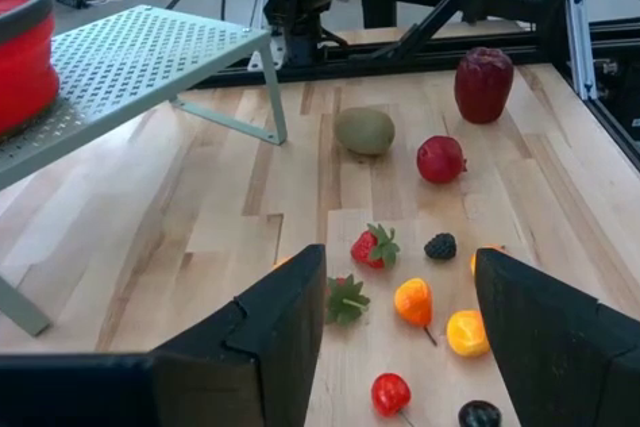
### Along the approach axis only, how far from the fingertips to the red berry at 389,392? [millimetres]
About 116 mm

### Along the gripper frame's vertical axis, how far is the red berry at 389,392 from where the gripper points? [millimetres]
158 mm down

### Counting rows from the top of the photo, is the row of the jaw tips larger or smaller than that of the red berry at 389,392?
Smaller

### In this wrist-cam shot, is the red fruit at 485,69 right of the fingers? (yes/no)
Yes

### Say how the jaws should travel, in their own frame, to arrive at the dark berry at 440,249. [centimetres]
5.5 cm right, 11.7 cm down, 23.0 cm forward

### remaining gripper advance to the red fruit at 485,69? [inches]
About 15.8 in

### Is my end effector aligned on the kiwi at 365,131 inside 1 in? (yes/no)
No

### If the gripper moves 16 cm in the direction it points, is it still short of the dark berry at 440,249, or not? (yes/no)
Yes

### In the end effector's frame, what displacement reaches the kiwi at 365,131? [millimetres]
8 mm left, 49 mm down, 366 mm forward

